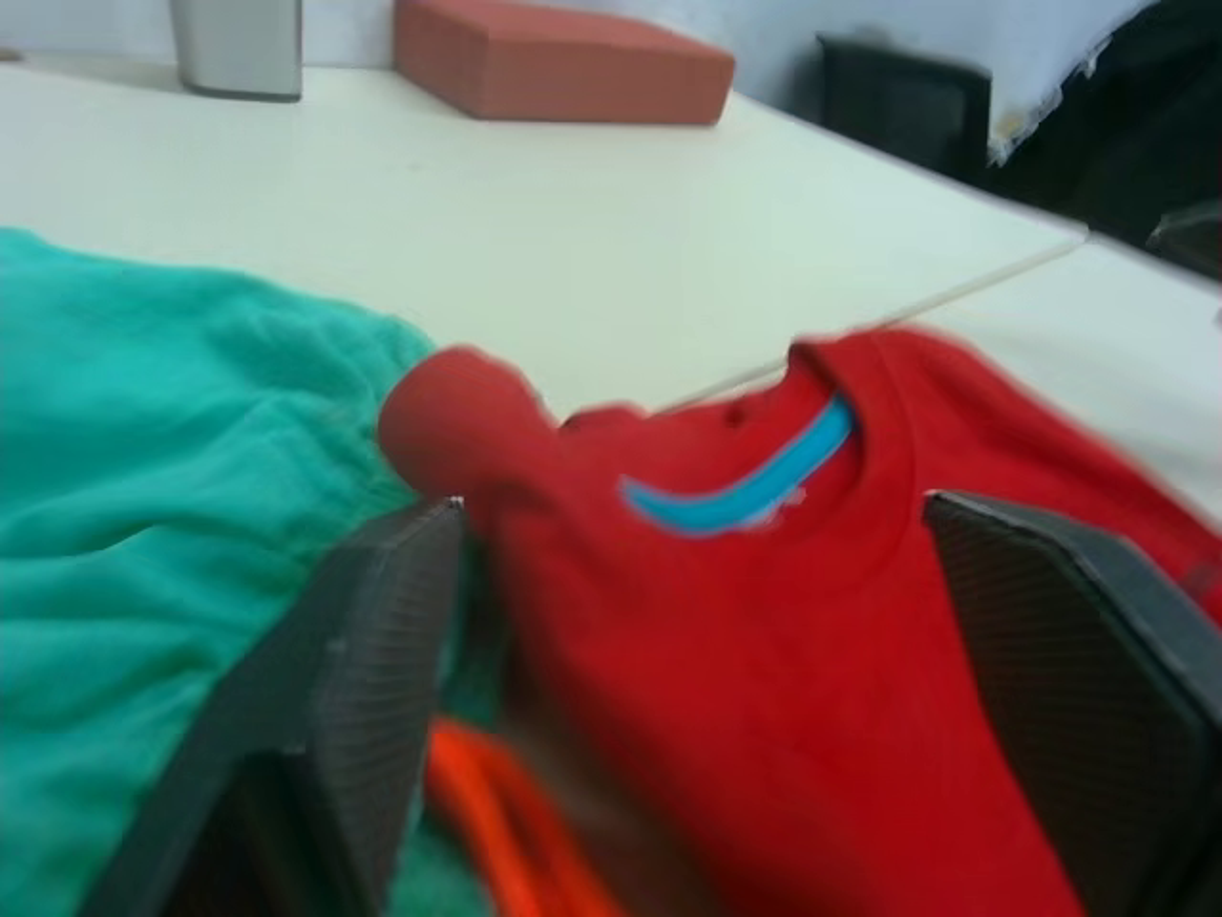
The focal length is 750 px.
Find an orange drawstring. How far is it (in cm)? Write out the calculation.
Position in the image: (531, 864)
Edge pixels: (472, 857), (550, 805)
Span in the image = sqrt((550 - 472)^2 + (857 - 805)^2) = 94 px
True span: about 1.3 cm
Distance = focal length * true span / span in the image = 750 * 1.3 / 94 = 10.4 cm
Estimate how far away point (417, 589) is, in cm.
8.1
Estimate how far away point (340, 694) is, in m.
0.061
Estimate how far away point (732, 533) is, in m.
0.180
